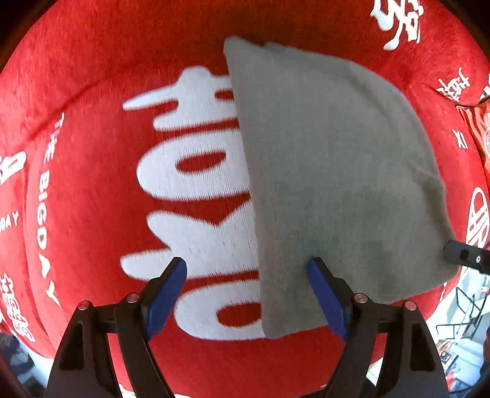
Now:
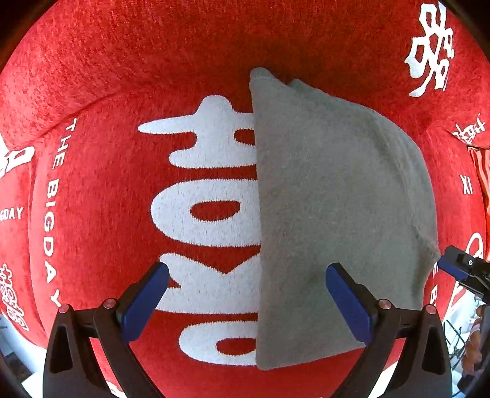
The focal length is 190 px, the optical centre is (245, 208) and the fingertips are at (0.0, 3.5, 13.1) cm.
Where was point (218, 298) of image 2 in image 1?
[213, 256]
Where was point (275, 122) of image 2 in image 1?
[252, 81]
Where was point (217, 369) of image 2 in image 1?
[220, 346]
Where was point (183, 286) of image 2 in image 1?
[173, 247]
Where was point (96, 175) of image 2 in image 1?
[84, 157]
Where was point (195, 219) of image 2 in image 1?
[181, 175]
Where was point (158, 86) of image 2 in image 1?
[139, 68]
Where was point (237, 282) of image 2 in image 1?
[231, 234]
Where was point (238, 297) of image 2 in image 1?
[234, 252]
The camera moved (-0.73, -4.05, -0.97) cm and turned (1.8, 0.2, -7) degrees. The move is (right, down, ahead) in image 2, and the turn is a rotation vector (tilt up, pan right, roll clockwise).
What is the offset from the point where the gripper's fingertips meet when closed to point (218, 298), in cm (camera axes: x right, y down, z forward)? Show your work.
Same point in image 1: (213, 256)
Lens distortion: too large to triangulate
Depth by eye ≈ 15.3 cm
Right of the camera ≈ -2.4 cm
Down from the camera ≈ 8.0 cm
Offset = (right, down, depth) - fingertips = (-2.4, 8.0, 15.3) - (0.0, 3.5, 13.1) = (-2.4, 4.5, 2.2) cm
If I closed now, would that point be between the fingertips? no
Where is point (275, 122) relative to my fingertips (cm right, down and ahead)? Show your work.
Same point in image 1: (252, 81)
Lens distortion: too large to triangulate
Depth by eye ≈ 15.3 cm
Right of the camera ≈ 2.6 cm
Down from the camera ≈ -7.6 cm
Offset = (right, down, depth) - fingertips = (2.6, -7.6, 15.3) - (0.0, 3.5, 13.1) = (2.6, -11.1, 2.2) cm
If I closed now, would that point be between the fingertips? no
